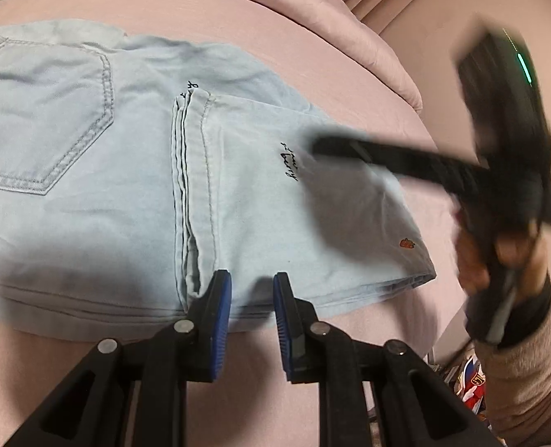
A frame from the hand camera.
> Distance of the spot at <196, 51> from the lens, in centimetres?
17.9 cm
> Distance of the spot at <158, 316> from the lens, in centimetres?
10.2 cm
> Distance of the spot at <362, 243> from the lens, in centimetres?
17.9 cm
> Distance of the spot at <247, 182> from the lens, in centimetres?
15.7 cm
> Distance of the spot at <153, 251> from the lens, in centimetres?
11.2 cm
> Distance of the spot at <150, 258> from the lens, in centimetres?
11.0 cm
